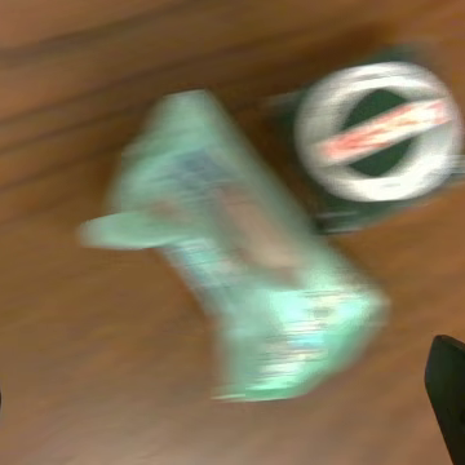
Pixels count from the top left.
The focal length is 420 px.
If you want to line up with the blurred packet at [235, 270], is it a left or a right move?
Right.
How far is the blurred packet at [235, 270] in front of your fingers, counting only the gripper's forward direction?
6.8 cm.
